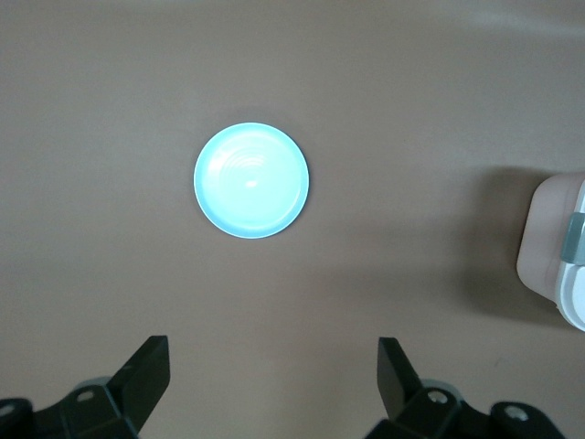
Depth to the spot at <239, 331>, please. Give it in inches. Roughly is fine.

Somewhere near 24 inches.

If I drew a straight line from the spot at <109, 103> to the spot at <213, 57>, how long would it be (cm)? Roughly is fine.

Around 19 centimetres.

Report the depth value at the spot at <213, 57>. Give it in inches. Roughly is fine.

Maybe 22 inches.

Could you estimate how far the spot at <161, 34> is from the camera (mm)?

It's about 566 millimetres away.

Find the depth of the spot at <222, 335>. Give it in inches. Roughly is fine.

Maybe 24 inches.

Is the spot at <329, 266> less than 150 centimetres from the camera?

Yep.

